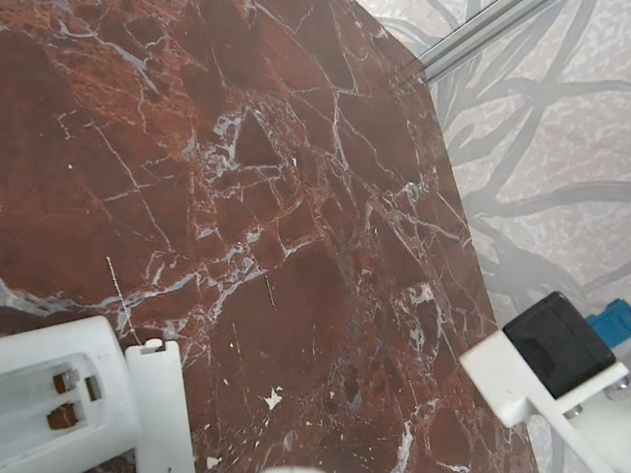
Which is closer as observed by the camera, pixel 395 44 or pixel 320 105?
pixel 320 105

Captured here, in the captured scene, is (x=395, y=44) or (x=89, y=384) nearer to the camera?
(x=89, y=384)

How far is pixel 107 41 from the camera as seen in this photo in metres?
0.24

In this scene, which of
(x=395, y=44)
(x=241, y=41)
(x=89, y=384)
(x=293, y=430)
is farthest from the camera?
(x=395, y=44)

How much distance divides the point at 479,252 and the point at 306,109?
1.293 ft

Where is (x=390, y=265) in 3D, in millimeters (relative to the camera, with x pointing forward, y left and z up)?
(393, -65, -26)

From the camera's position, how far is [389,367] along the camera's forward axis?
0.33 meters

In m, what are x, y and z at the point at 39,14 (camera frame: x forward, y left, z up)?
(0.212, 0.128, 0.094)

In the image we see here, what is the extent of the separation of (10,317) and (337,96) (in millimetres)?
334

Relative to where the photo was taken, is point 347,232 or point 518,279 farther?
point 518,279

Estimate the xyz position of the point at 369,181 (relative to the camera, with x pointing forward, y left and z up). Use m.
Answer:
(0.416, -0.049, 0.045)

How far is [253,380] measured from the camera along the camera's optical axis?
0.750 ft

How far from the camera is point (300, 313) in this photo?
0.28 metres

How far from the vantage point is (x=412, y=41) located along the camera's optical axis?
2.270ft

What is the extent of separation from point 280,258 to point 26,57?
15.9cm

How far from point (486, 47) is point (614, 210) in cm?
28.4

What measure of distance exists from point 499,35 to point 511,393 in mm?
633

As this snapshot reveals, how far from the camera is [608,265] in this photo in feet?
1.83

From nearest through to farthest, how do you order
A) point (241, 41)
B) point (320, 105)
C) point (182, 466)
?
point (182, 466), point (241, 41), point (320, 105)

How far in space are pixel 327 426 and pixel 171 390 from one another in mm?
113

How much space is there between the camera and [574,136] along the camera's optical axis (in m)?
0.60

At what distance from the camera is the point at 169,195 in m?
0.23

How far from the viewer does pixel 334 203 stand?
35.5cm
